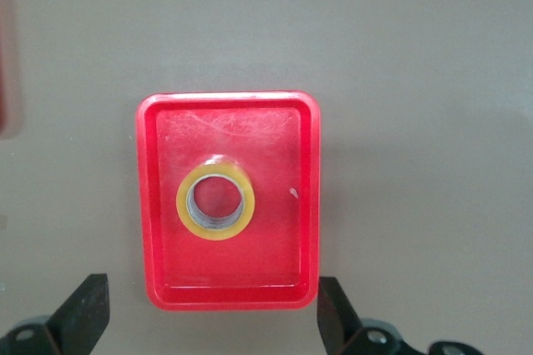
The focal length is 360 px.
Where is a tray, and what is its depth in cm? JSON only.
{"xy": [219, 269], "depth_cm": 57.1}
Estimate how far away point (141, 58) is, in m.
0.530
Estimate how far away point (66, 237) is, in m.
0.569
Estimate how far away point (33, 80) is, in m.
0.537
